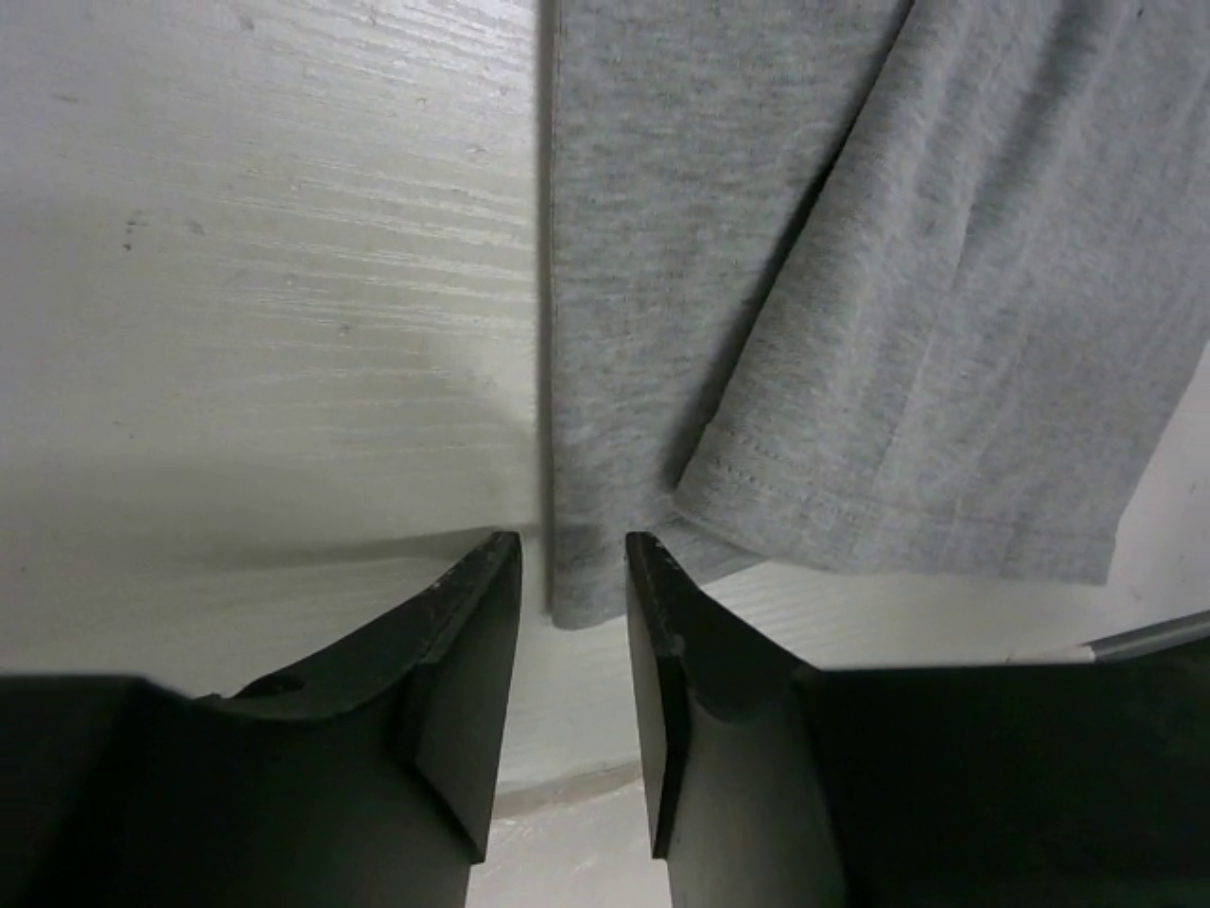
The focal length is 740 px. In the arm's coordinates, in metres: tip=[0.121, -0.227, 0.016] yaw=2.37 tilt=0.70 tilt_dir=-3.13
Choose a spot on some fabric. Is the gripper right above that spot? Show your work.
Fabric: at (883, 263)
Going straight down, the gripper lands at: (551, 532)
Gap right in the picture ≈ 0.081 m
Gap up in the picture ≈ 0.050 m
Picture right, in the arm's axes = (cos(yaw), sin(yaw)) = (cos(2.37), sin(2.37)) = (-0.717, 0.697)
Picture up, in the arm's axes = (-sin(yaw), cos(yaw)) = (-0.697, -0.717)
Move = gap right × picture right + gap up × picture up = 0.081 × (-0.717, 0.697) + 0.050 × (-0.697, -0.717) = (-0.093, 0.021) m
Goal = tip + move = (0.121, -0.227) + (-0.093, 0.021) = (0.028, -0.206) m
Distance to move = √((-0.093)² + 0.021²) = 0.095 m
Lined up (within 0.02 m)? 0.095 ≥ 0.02, so no
